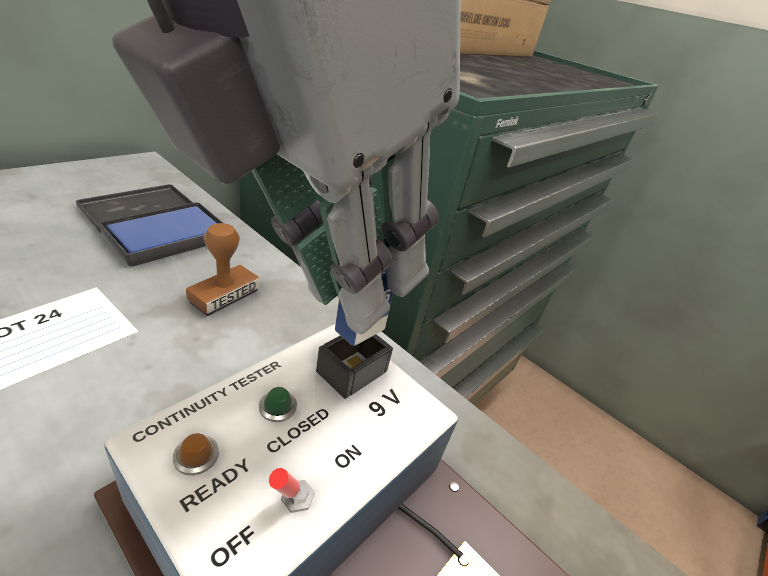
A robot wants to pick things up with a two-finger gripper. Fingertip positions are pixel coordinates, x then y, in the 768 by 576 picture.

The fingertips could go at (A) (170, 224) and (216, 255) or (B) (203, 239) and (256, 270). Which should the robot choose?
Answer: B

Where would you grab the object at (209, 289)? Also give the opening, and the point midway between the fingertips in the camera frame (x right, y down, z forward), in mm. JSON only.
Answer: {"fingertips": [[195, 274], [245, 242]], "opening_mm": 65, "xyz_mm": [-146, -27, 392]}

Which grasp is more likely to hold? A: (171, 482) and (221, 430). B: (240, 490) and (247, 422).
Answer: A

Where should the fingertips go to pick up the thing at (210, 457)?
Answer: [[188, 493], [202, 423]]

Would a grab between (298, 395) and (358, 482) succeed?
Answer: No

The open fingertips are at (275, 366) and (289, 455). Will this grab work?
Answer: Yes

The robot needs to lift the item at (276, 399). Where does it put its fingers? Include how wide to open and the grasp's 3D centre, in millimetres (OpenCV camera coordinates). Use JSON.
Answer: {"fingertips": [[262, 369], [293, 451]], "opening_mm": 59, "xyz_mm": [-60, 67, 243]}

